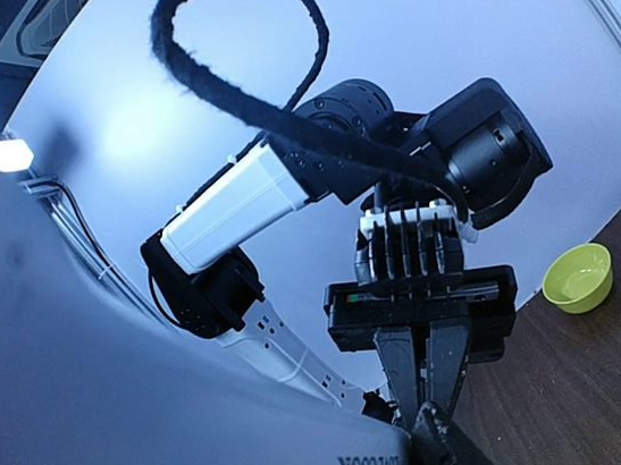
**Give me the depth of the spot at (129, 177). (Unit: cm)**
The spot at (129, 177) sits 63.1 centimetres from the camera.

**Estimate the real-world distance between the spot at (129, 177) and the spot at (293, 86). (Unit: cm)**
distance from the spot at (129, 177) to the spot at (293, 86) is roughly 32.8 centimetres

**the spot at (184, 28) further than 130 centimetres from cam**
no

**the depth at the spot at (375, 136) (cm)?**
The spot at (375, 136) is at a depth of 23.2 centimetres.

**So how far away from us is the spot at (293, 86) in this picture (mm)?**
The spot at (293, 86) lies at roughly 571 millimetres from the camera.

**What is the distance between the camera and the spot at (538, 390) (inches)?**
Measured from the camera, the spot at (538, 390) is 16.3 inches away.

